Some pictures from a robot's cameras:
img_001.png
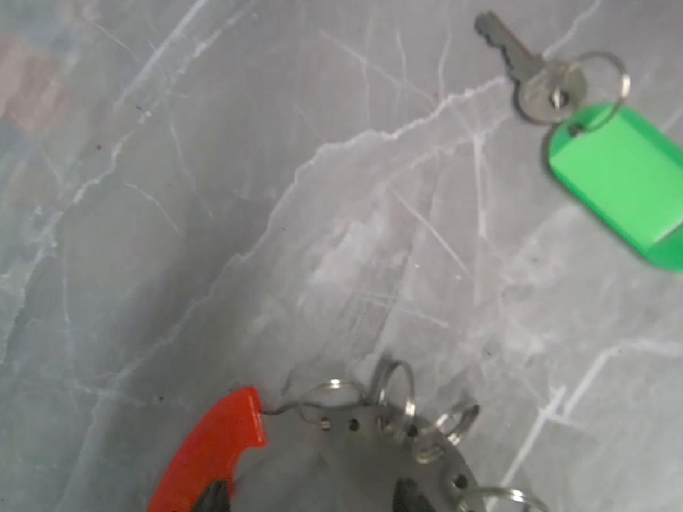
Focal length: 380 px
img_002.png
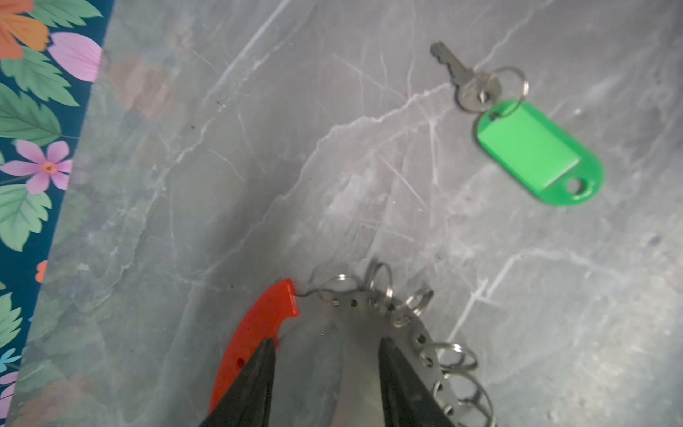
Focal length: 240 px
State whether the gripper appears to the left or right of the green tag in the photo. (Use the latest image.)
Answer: left
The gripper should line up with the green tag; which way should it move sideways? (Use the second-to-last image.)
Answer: right
